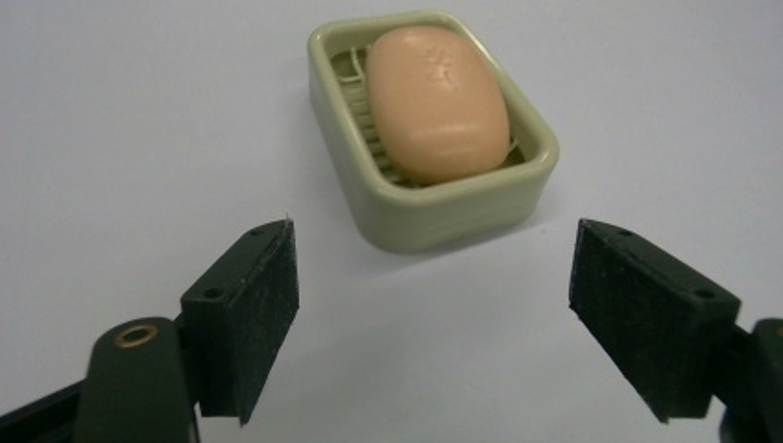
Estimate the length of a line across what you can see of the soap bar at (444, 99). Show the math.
Real size ≈ 5.5 cm
Edges: (373, 117), (498, 86)
Size in the image = sqrt((498 - 373)^2 + (117 - 86)^2) = 129 px
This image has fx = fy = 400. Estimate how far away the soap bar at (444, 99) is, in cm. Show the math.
Distance from the camera = focal length * real size / size in the image = 400 * 5.5 / 129 = 17.1 cm
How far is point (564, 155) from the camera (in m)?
0.203
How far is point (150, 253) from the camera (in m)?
0.159
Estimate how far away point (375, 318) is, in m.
0.149
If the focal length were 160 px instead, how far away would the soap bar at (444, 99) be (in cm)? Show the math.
Distance from the camera = focal length * real size / size in the image = 160 * 5.5 / 129 = 6.8 cm
